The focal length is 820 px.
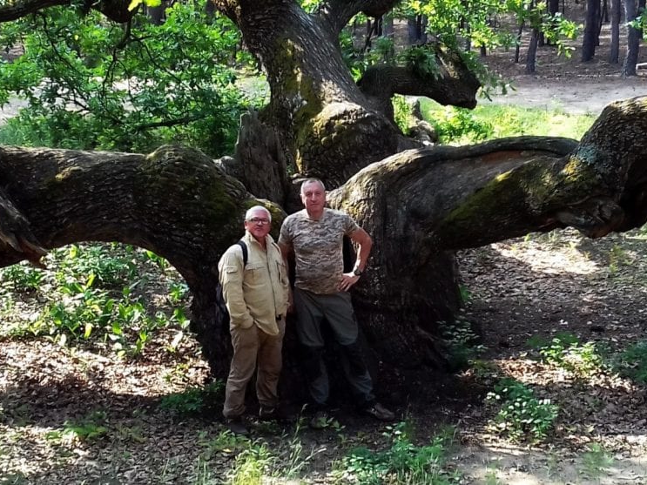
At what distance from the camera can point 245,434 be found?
19.8ft

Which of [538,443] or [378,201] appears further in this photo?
[378,201]

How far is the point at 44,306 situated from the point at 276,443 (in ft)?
13.5

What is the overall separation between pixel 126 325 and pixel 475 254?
5298 millimetres

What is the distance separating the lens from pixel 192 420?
6317mm

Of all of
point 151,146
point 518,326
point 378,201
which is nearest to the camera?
point 378,201

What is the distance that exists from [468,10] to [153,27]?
4727 mm

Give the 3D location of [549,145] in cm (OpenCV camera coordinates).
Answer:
(190, -81, 693)

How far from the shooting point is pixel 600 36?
42898mm

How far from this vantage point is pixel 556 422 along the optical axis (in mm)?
6163

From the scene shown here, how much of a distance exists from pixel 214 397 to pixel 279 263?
1412 mm

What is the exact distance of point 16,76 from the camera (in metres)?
11.1

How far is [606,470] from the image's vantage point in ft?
17.5

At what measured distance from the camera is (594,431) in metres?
6.05

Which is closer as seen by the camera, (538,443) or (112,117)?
(538,443)

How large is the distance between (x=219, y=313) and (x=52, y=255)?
4994mm

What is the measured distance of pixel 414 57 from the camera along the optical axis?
10.7m

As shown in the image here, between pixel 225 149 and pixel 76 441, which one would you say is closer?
pixel 76 441

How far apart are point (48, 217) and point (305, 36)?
403 cm

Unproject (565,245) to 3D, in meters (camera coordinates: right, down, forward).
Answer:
(3.53, 0.04, 12.01)

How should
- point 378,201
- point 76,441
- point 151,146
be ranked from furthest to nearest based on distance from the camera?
point 151,146 > point 378,201 > point 76,441

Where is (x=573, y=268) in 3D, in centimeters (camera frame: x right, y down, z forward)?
(333, 35, 1095)

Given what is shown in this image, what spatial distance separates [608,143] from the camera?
20.6 feet
